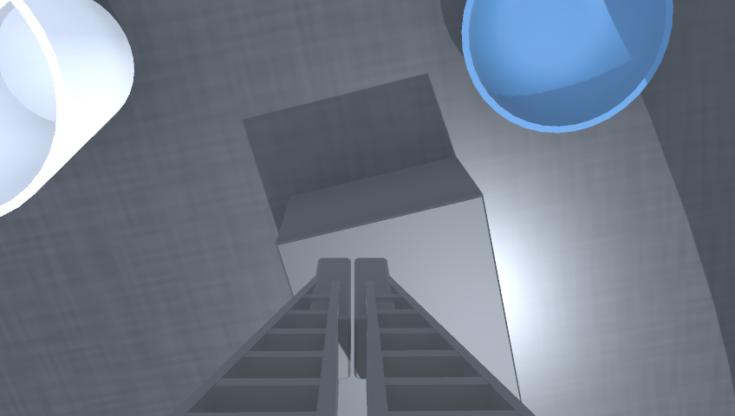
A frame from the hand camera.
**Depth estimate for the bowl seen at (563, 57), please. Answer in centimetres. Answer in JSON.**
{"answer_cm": 27.4}

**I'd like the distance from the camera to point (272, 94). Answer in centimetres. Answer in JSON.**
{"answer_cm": 28.0}

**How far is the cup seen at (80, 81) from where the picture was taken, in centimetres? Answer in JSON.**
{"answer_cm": 19.5}

